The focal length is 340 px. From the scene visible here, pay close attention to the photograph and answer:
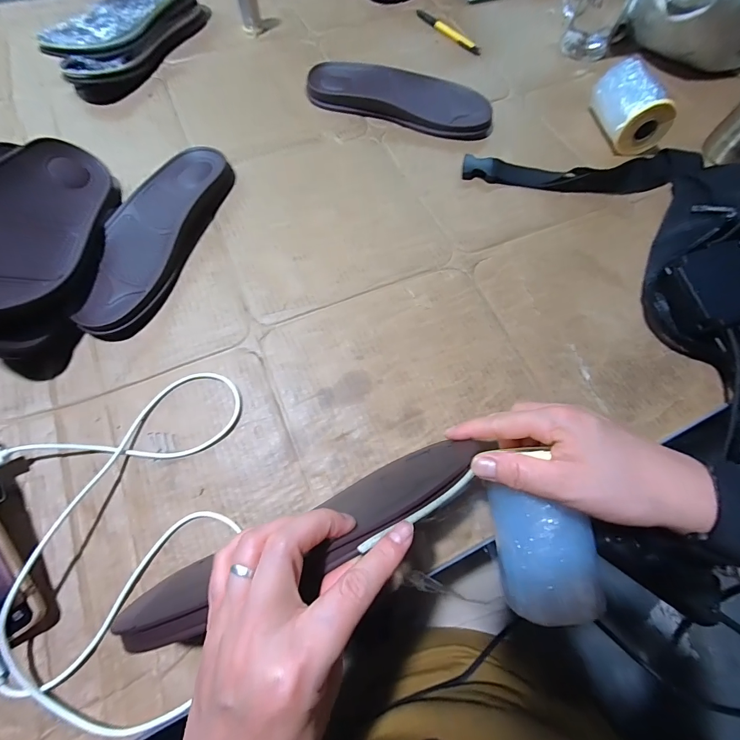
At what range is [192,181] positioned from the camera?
1.331ft

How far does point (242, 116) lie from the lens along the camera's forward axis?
476 mm

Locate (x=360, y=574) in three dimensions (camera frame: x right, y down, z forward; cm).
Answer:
(-0.5, 10.3, 17.4)

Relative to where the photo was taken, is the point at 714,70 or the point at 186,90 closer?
the point at 186,90

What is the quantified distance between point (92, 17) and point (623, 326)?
80.4cm

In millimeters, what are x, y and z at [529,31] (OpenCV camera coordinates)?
(269, -572, 583)

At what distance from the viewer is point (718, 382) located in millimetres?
351

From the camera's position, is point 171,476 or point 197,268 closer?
point 171,476

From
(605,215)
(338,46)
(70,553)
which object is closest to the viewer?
(70,553)

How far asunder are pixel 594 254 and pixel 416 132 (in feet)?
0.955

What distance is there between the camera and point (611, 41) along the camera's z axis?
565mm

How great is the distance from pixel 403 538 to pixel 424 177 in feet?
1.388

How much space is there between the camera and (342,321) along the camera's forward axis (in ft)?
1.158

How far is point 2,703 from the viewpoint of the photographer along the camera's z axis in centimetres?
22.6

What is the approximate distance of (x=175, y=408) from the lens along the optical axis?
0.316m

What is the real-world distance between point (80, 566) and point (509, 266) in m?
0.483

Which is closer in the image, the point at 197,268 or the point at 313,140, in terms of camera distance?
the point at 197,268

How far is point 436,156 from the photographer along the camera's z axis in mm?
464

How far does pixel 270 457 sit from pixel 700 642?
4.193 ft

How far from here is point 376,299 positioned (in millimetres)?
363

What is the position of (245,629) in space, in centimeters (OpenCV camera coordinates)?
(-5.6, 11.6, 15.4)

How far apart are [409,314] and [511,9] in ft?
2.141

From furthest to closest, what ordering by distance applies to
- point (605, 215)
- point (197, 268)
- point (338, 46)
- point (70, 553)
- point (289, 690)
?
1. point (338, 46)
2. point (605, 215)
3. point (197, 268)
4. point (70, 553)
5. point (289, 690)
